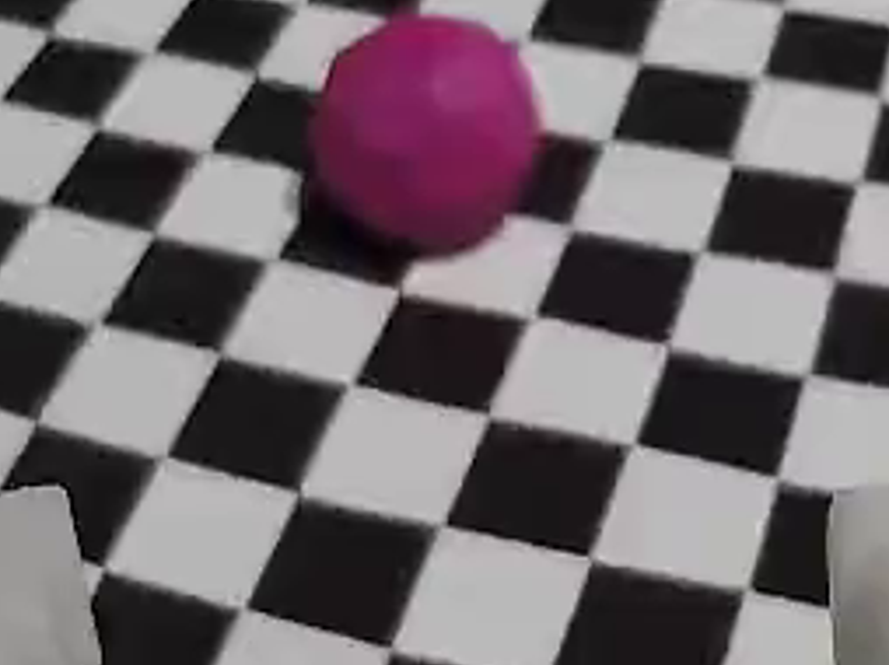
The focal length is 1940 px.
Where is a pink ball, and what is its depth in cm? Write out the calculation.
Pixel: (428, 117)
Edge pixels: (390, 240), (463, 21)
Apparent span = sqrt((463 - 390)^2 + (240 - 21)^2) = 231 px
True span ≈ 3.3 cm
Depth = focal length * true span / apparent span = 1940 * 3.3 / 231 = 27.7 cm
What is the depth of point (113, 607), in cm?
23.3
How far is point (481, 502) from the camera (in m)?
0.249
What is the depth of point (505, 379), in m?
0.266
